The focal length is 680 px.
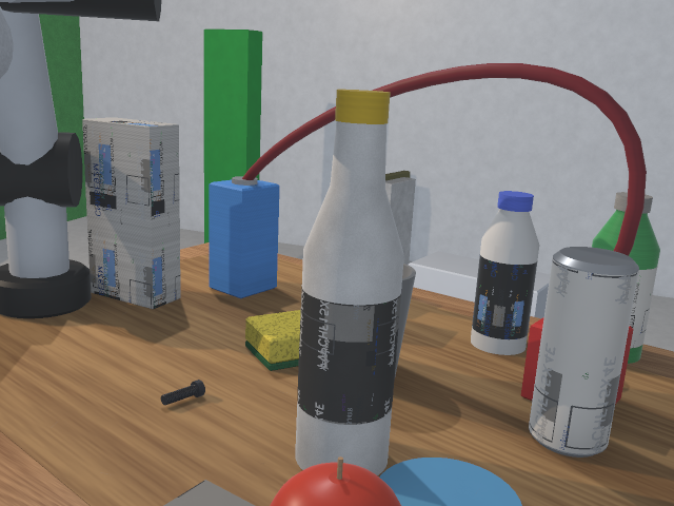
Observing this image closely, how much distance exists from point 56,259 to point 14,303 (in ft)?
0.179

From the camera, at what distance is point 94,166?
0.672m

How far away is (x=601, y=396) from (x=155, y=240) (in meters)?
0.428

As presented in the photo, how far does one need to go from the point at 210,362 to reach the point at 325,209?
237mm

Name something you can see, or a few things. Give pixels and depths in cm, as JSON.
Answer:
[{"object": "bottle", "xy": [506, 277], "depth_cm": 59.4}, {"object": "bolt", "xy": [184, 392], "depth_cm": 49.5}, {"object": "can", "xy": [581, 349], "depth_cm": 43.0}]

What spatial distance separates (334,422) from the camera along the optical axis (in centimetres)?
40.0

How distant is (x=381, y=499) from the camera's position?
0.304 meters

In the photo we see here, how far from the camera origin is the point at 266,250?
2.411 feet

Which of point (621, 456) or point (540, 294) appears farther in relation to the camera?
point (540, 294)

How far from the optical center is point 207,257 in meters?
0.865

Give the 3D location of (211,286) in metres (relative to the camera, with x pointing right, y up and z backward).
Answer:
(-0.139, -0.037, -0.745)

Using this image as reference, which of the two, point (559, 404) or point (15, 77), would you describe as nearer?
point (559, 404)

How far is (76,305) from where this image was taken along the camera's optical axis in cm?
65.7

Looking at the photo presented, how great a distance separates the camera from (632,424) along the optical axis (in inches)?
19.71

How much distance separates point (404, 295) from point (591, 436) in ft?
0.532

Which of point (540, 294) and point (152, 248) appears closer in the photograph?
point (152, 248)

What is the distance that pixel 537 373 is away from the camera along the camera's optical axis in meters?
0.463

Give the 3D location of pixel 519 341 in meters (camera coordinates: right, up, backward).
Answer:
(0.166, -0.080, -0.613)
